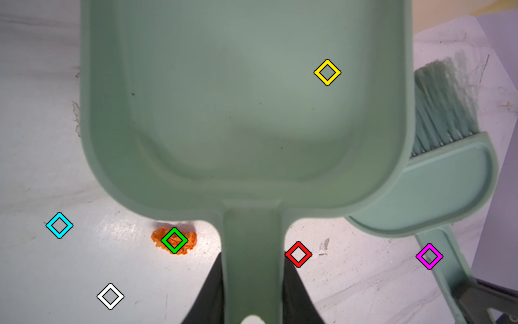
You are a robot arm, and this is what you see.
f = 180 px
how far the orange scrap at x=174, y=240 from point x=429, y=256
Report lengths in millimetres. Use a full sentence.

The Euclidean distance from the orange scrap at x=174, y=240 to point x=429, y=256 measures 227 mm.

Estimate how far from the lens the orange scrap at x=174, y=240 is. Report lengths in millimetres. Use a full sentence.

From the viewpoint of this photo, the orange scrap at x=174, y=240 is 194 mm away.

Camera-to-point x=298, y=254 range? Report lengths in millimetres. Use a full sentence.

Looking through the camera, point x=298, y=254 is about 274 mm away.

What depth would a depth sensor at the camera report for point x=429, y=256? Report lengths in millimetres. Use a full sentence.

The camera is separated from point x=429, y=256 by 141 mm.

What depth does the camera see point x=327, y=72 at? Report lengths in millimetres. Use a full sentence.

Seen from the camera, point x=327, y=72 lies at a depth of 96 mm.

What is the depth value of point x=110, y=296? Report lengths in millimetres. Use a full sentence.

The range from the camera to point x=110, y=296 is 187 mm.

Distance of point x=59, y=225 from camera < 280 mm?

Yep.

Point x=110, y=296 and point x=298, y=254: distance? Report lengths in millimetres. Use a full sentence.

The estimated distance from point x=298, y=254 to point x=110, y=296 is 230 mm.

